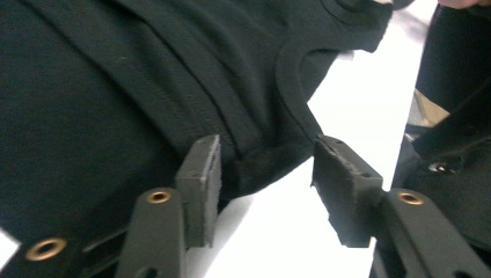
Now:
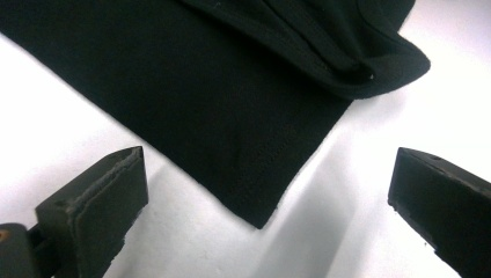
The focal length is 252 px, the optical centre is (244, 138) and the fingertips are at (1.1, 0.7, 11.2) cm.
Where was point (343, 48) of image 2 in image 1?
[253, 118]
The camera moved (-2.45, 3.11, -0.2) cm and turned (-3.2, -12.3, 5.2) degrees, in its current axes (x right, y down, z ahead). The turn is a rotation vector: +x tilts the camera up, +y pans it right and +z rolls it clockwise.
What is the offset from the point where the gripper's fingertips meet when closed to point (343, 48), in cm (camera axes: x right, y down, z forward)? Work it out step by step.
In image 1: (253, 118)
Lens distortion: small
With the camera's turn undone = (253, 118) rotated by (3.2, 12.3, -5.2) degrees = (306, 100)
Shift in y = 100 - 48 = 52 px
Pixels from centre = 100 - 138 = -38 px
Depth = (focal length * move down - pixels from centre * move ahead) / shift = (252 * 3.11 - (-38) * (-0.2)) / 52 = (783.72 - 7.6) / 52 = 776.12 / 52 = 14.9 cm
Right of the camera = (x - centre x) * depth / focal length = (343 - 244) * 14.9 / 252 = 5.9 cm
Down from the camera = (y - centre y) * depth / focal length = (48 - 138) * 14.9 / 252 = -5.3 cm
Offset = (right, down, depth) - fingertips = (5.9, -5.3, 14.9) - (1.1, 0.7, 11.2) = (4.8, -6.0, 3.7) cm
If I closed now, would that point be between the fingertips? no
